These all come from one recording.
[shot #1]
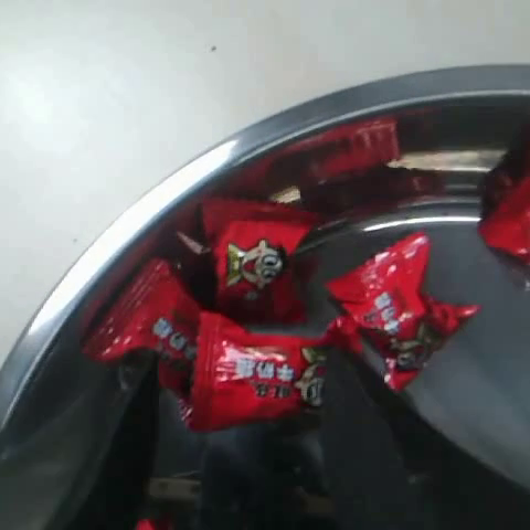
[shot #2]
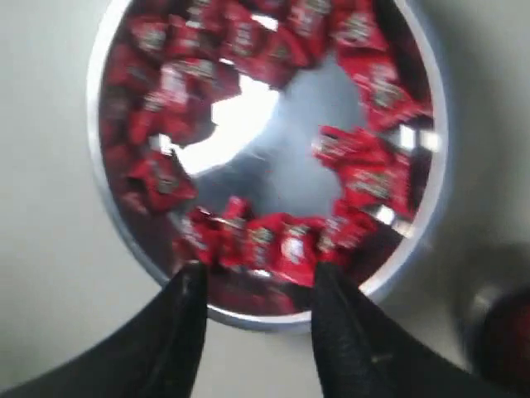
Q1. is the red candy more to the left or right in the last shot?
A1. left

